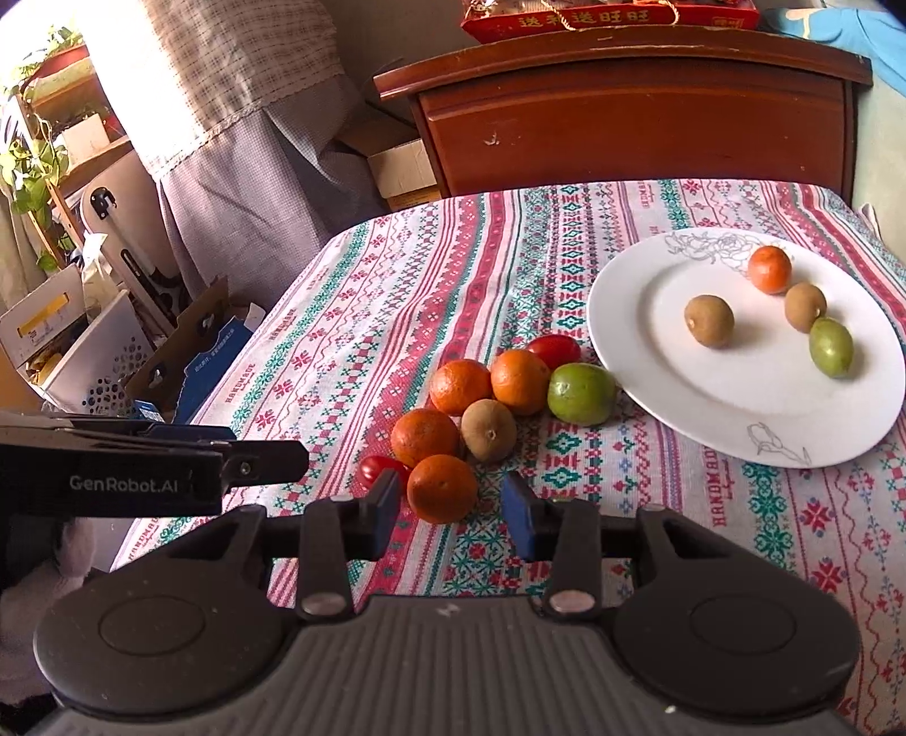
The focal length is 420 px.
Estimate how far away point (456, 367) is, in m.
0.209
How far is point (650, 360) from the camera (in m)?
0.196
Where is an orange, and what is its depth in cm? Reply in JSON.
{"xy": [441, 489], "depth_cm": 14.9}
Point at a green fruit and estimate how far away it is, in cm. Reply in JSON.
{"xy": [583, 389], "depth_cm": 18.0}
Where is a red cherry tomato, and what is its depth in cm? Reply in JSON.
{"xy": [558, 351], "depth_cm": 21.4}
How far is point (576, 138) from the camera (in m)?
0.333
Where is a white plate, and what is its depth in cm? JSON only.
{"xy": [756, 399], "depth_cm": 16.3}
